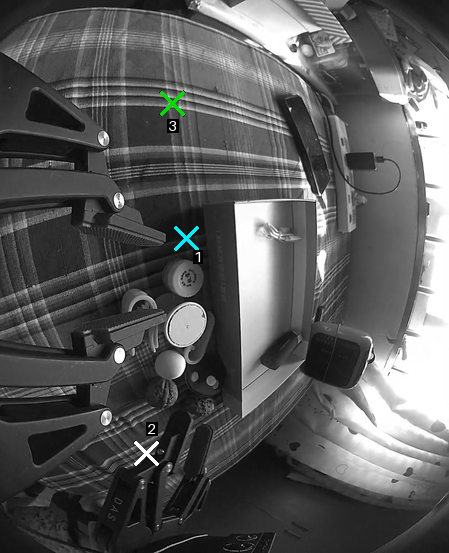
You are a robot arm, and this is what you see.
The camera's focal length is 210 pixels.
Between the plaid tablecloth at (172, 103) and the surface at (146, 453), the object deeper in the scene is the surface at (146, 453).
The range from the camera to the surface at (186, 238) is seven inches.
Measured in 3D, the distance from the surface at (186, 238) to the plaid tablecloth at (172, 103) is five inches.
